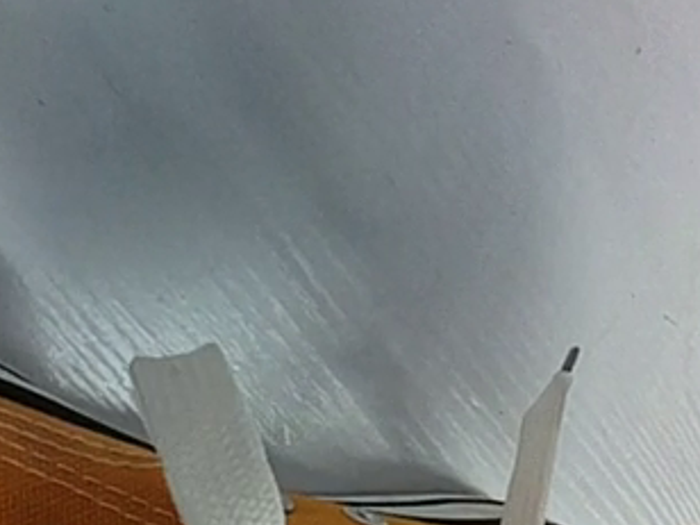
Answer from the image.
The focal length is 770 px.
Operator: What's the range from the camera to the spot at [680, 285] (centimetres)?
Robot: About 25.8 centimetres
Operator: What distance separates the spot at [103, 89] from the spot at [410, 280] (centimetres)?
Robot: About 8.7 centimetres
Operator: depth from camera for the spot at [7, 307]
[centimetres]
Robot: About 13.9 centimetres
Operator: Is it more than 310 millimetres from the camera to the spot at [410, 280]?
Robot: No
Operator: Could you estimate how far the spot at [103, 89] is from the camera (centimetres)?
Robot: About 15.0 centimetres
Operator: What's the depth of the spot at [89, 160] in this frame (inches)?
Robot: About 5.8 inches
